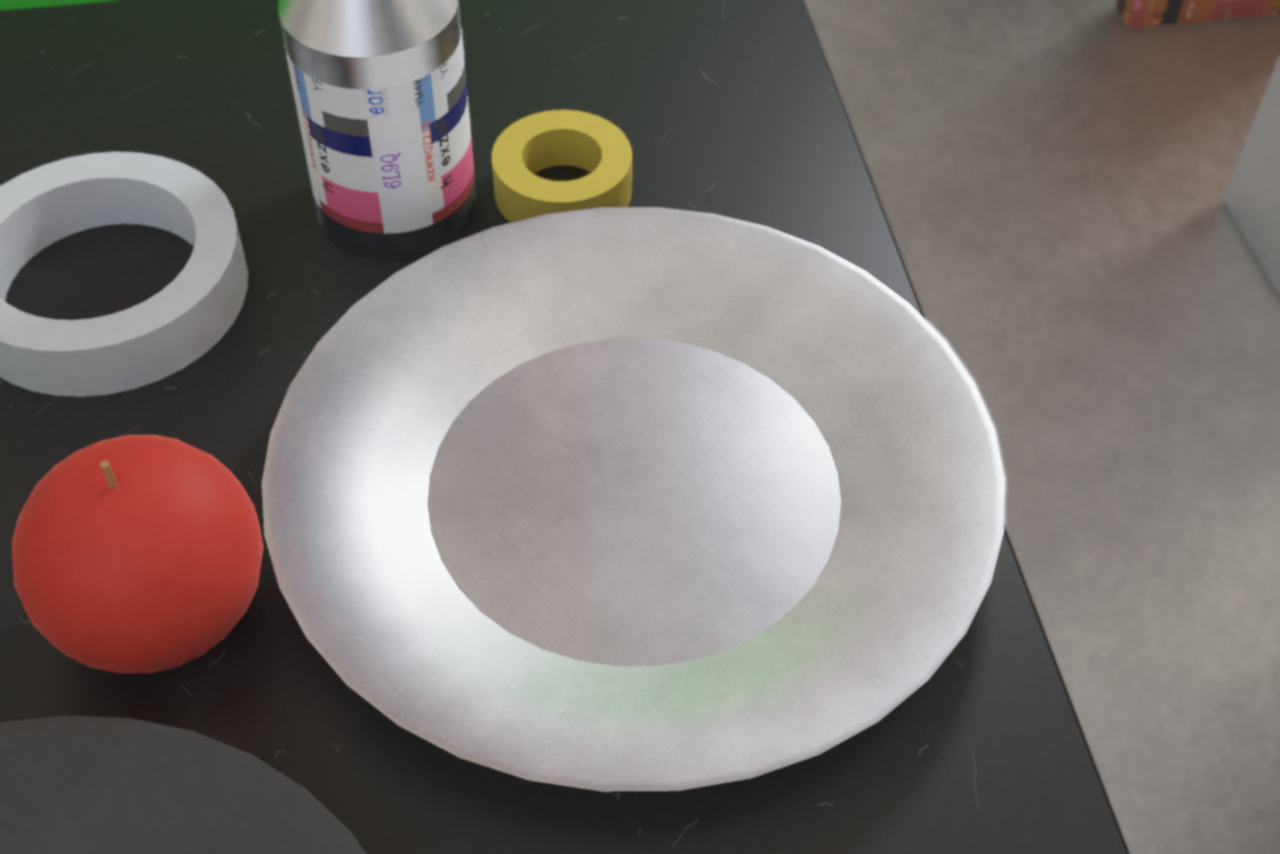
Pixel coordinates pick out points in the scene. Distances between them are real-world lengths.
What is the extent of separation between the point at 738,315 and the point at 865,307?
0.153ft

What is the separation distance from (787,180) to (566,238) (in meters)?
0.106

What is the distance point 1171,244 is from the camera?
6.471ft

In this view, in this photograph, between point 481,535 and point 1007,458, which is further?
point 1007,458

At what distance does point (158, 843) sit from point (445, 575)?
121 mm

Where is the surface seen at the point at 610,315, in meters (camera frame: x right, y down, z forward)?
(-0.011, -0.041, 0.591)

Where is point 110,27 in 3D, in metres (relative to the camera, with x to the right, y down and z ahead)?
(-0.237, -0.179, 0.711)

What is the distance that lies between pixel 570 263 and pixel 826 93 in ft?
0.533

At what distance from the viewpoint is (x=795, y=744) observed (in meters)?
0.462

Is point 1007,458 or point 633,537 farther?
point 1007,458

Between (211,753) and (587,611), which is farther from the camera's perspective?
(587,611)

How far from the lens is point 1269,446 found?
69.51 inches

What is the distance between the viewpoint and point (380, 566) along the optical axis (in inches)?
20.19

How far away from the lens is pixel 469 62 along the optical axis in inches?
27.49

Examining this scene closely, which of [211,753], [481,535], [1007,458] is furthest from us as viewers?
[1007,458]

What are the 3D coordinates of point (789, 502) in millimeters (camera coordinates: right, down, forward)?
(51, 26, 540)

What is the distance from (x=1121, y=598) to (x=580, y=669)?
49.31 inches

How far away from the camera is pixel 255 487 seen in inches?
21.50

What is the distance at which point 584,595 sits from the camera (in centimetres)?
51.4

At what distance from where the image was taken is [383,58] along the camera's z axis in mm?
545

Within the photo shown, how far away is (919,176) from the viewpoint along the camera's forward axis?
2048mm

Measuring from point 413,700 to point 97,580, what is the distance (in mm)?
97

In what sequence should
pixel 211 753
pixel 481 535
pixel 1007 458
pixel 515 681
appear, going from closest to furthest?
pixel 211 753 < pixel 515 681 < pixel 481 535 < pixel 1007 458
